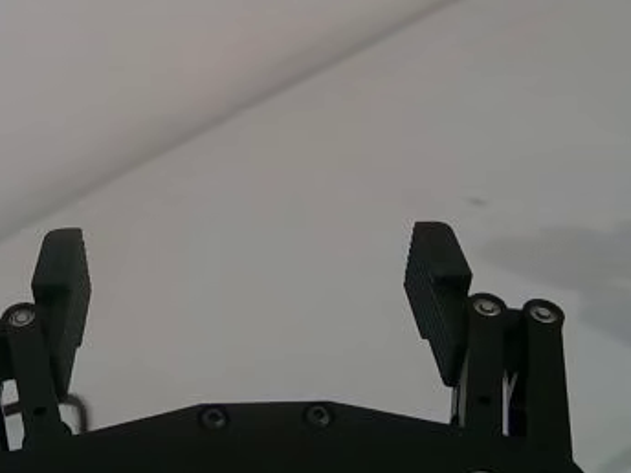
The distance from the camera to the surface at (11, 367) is 0.146 metres.
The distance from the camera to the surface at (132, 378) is 0.371 metres.
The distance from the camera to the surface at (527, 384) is 0.151 metres.
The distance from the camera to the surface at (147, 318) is 0.404 metres.
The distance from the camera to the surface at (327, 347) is 0.384 metres.
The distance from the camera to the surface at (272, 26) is 0.534 metres.
